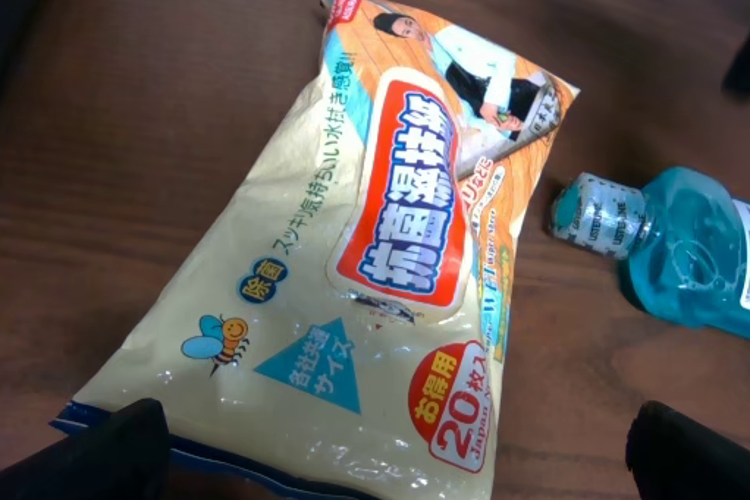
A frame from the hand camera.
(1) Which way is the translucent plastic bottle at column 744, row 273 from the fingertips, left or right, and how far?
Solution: right by 15.1 centimetres
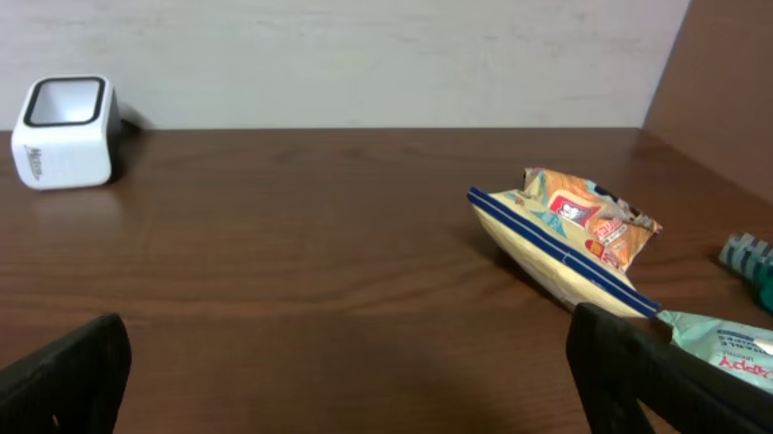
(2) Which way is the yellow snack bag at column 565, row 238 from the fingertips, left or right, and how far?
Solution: right by 16.5 centimetres
